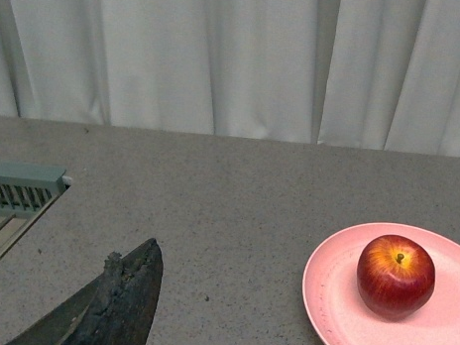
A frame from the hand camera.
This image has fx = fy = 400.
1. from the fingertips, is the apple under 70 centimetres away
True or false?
true
